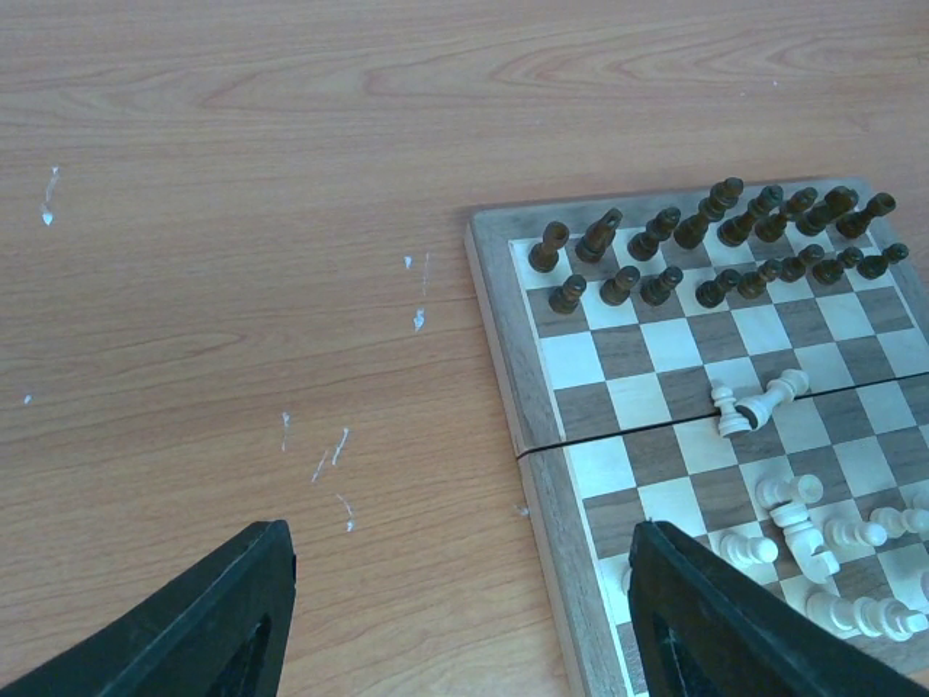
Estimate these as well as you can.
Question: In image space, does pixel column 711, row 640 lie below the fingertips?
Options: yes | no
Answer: yes

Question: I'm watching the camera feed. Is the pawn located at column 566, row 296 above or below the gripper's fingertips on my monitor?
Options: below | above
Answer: above

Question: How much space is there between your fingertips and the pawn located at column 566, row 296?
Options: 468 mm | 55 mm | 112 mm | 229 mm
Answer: 229 mm

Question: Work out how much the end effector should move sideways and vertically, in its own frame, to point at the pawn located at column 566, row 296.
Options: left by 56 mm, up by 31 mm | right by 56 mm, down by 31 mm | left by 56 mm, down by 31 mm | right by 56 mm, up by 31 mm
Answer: right by 56 mm, down by 31 mm

